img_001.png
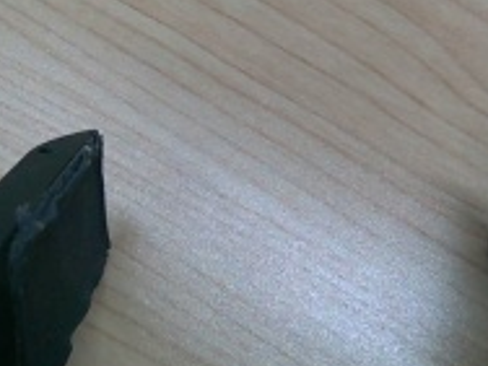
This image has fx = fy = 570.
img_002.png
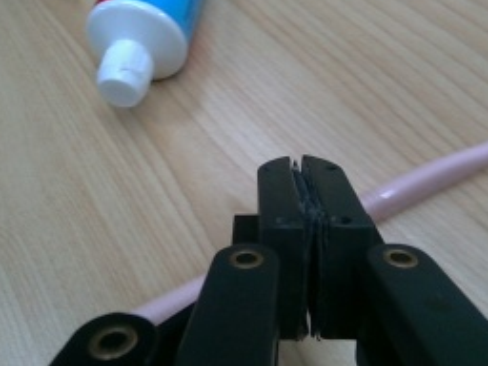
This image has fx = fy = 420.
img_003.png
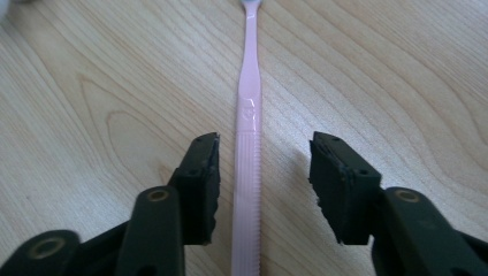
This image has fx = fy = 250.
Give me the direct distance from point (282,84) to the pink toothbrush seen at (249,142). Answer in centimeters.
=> ~3.6 centimeters
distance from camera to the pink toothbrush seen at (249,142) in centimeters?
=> ~12.9 centimeters
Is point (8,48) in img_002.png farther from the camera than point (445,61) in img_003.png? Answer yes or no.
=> yes
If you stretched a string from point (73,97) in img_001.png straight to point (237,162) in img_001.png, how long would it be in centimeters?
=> ~3.9 centimeters
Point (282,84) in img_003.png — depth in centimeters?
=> ~13.4 centimeters
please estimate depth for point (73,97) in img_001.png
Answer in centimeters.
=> ~12.2 centimeters
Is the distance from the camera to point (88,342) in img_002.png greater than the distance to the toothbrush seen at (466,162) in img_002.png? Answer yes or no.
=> no
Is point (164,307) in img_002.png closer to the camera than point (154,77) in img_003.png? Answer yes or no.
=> yes
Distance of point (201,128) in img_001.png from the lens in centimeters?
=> ~11.8 centimeters
